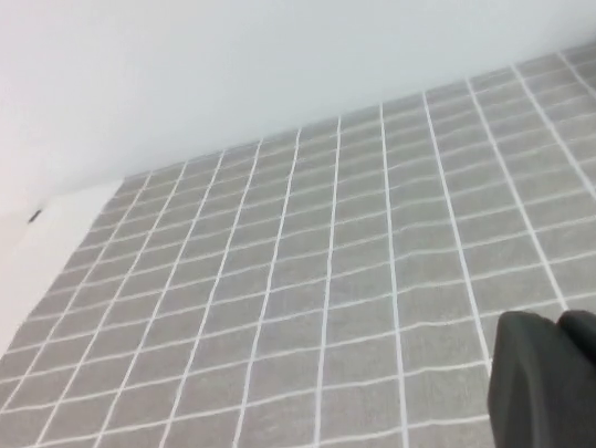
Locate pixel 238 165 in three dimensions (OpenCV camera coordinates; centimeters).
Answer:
(-6.7, -6.5, 74.2)

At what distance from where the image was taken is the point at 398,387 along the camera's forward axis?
14.49 inches

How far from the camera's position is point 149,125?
767 millimetres

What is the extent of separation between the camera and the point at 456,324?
0.397 meters

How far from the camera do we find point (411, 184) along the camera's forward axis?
0.566m

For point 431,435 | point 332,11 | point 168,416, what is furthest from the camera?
point 332,11

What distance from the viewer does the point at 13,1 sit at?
0.693 metres

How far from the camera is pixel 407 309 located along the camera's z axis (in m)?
0.424

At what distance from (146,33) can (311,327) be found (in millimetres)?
412

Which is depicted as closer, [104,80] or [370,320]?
[370,320]

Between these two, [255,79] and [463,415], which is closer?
[463,415]

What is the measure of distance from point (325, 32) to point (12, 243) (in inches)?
16.68

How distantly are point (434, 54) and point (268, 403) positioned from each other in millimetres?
451

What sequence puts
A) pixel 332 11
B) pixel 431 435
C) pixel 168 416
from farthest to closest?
1. pixel 332 11
2. pixel 168 416
3. pixel 431 435

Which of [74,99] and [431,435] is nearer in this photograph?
[431,435]

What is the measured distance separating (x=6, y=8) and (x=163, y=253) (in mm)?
322

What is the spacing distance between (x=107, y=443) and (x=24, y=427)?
7.9 centimetres

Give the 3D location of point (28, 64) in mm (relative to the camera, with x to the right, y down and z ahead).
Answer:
(-296, -175, 734)

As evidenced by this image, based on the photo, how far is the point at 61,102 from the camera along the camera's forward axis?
2.489ft

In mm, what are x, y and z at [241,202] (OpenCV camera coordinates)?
(-55, -21, 651)

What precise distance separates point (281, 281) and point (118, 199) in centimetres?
34.5

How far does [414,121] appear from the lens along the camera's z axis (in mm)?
679

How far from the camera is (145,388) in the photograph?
444 millimetres
